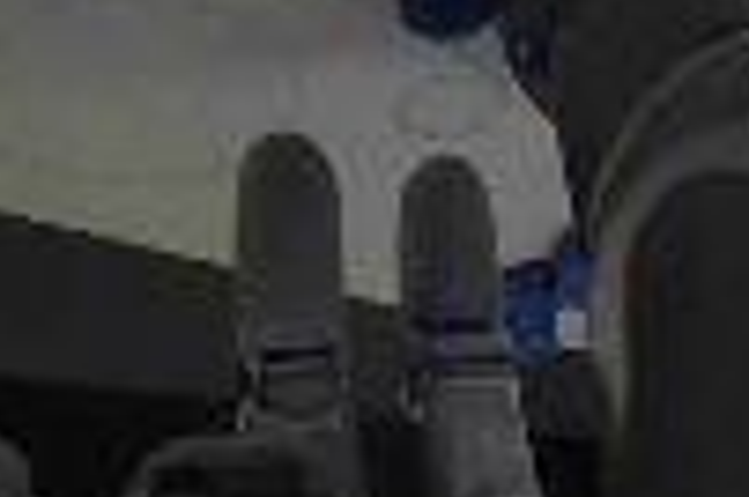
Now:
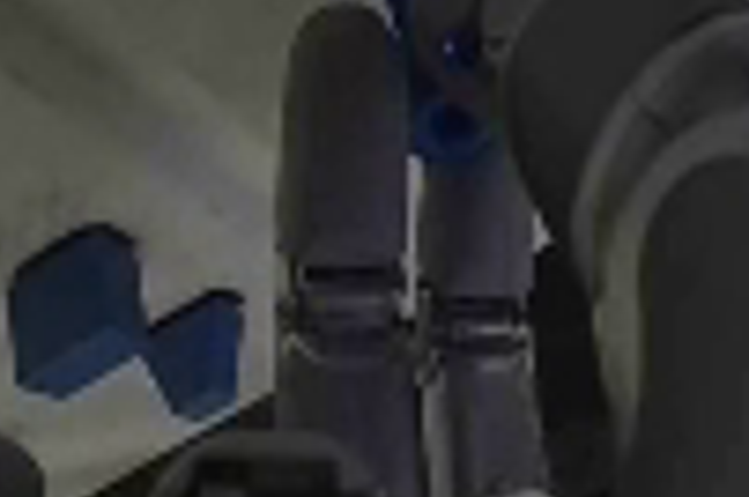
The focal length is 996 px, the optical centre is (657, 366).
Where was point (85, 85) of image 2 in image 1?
out of view
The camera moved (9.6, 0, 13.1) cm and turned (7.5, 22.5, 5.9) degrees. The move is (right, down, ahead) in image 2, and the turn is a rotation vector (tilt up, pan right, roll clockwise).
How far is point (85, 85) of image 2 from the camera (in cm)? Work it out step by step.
Match in image 1: out of view, so can't triangulate
Estimated depth ≈ 12.9 cm
